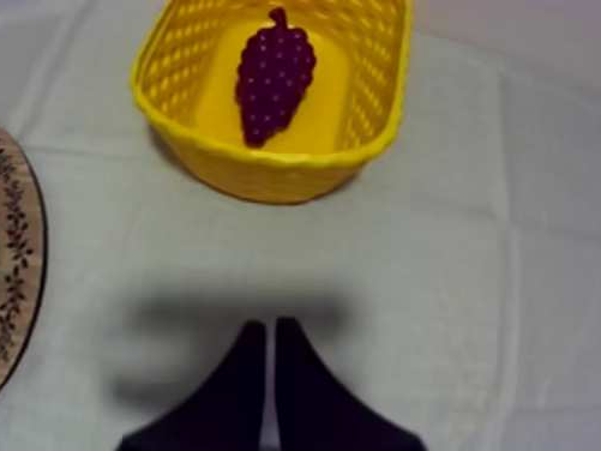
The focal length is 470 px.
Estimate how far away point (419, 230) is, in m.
0.38
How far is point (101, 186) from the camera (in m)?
0.36
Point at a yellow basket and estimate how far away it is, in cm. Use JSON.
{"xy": [344, 127], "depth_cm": 39.7}
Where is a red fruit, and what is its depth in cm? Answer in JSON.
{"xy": [277, 65], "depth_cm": 36.4}
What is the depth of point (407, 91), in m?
0.43
